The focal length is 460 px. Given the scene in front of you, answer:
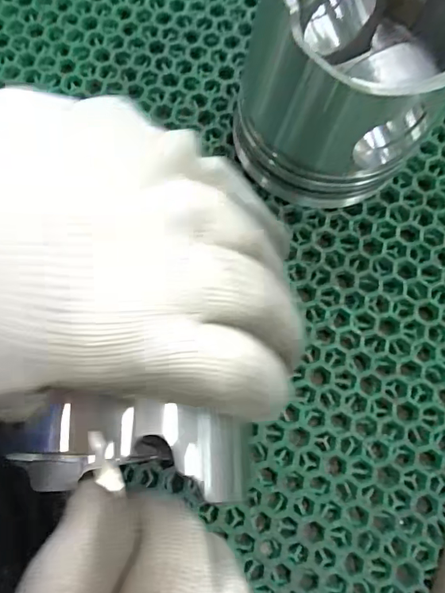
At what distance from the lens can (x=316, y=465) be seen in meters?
0.214

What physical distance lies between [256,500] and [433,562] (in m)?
0.080

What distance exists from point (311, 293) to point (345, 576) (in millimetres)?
133

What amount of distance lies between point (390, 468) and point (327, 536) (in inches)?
1.72

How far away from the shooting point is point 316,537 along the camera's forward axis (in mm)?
203

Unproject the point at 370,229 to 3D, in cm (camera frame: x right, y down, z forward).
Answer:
(7.3, -3.0, 25.9)

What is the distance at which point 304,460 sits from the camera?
0.214 m

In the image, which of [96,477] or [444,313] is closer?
[96,477]

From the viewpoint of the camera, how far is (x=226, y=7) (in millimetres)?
297

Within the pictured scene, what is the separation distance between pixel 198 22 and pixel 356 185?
0.451ft

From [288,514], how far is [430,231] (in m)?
0.160

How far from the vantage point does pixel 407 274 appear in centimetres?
25.3

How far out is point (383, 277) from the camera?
0.250 m

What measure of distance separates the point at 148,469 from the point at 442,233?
208 mm

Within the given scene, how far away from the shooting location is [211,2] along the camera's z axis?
0.298 metres

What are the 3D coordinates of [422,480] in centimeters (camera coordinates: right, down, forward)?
(9.0, 8.7, 21.6)

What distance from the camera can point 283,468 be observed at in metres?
0.210

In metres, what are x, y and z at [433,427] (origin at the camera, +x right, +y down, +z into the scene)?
(0.097, 0.064, 0.226)

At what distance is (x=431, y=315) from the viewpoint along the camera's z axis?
24.8 cm
